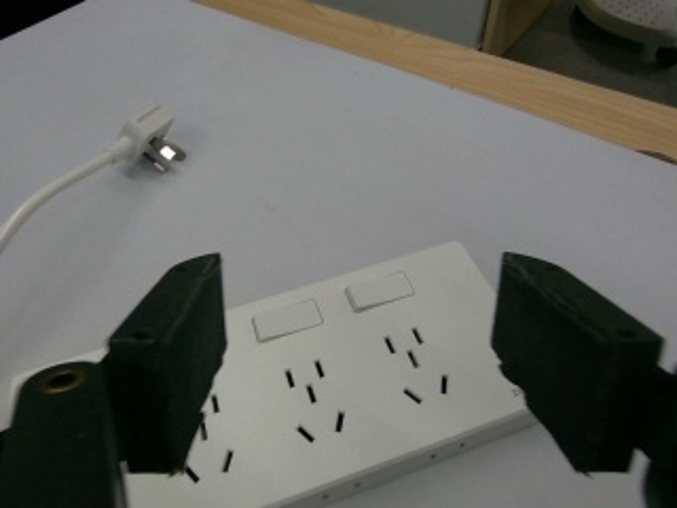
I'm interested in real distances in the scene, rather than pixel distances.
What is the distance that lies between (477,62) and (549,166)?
16.2 centimetres

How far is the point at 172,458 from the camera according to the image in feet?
0.230

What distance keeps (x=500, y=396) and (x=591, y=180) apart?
17.3cm

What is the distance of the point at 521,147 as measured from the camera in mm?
308

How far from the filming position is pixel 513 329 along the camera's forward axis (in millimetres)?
92

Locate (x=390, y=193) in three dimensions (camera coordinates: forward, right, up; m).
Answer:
(0.285, 0.032, 0.037)

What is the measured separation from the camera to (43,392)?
0.062m

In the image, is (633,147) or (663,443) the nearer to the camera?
(663,443)

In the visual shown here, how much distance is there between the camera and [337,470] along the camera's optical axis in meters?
0.164

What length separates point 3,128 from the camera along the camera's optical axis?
0.346 m

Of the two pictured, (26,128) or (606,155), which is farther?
(26,128)

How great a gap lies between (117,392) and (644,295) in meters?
0.249

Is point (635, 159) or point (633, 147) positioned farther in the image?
point (633, 147)

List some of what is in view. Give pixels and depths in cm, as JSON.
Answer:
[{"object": "power strip", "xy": [339, 371], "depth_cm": 18.7}]

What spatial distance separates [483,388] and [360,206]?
134 mm

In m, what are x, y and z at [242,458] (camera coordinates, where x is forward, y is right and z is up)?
(0.167, -0.035, -0.075)

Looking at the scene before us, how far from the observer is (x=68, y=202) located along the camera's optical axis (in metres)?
0.291

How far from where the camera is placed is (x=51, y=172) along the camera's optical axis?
0.310 meters
